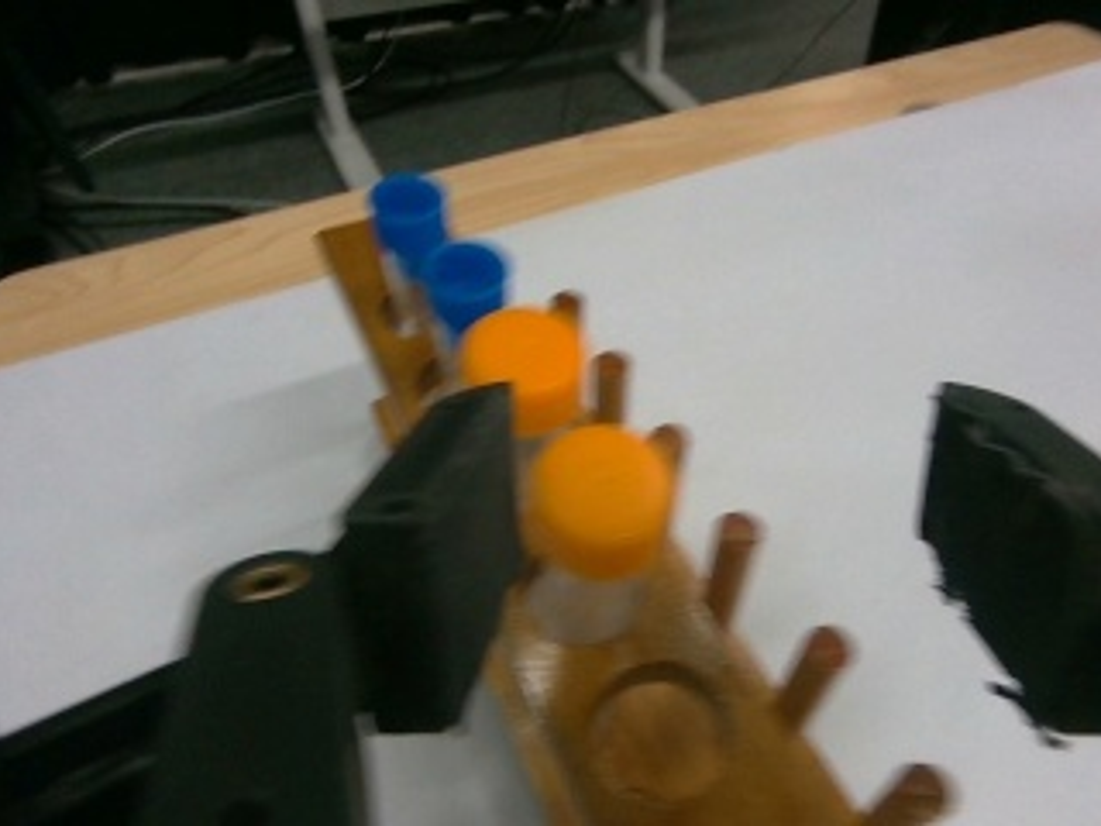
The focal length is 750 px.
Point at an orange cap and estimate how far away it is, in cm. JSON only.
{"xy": [517, 345], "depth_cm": 12.4}
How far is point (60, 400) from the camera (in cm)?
27.2
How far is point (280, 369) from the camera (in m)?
0.289
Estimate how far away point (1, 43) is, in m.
1.070
